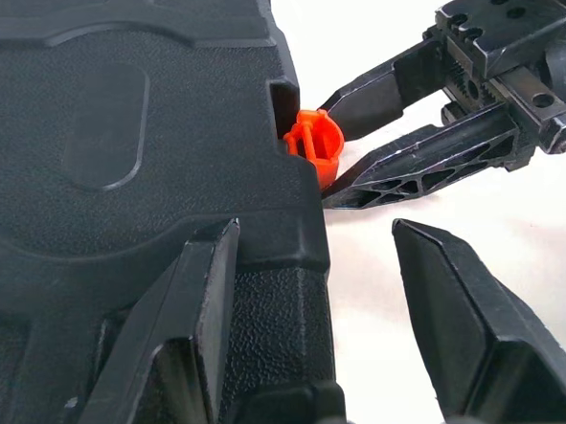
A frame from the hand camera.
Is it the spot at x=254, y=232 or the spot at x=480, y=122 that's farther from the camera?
spot at x=480, y=122
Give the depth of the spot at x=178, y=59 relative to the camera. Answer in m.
0.145
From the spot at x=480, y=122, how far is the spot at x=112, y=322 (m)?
0.131
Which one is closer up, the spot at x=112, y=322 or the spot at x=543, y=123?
spot at x=112, y=322
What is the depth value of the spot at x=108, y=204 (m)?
0.110
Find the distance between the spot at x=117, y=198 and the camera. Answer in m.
0.112
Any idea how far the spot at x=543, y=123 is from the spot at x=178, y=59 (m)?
0.128
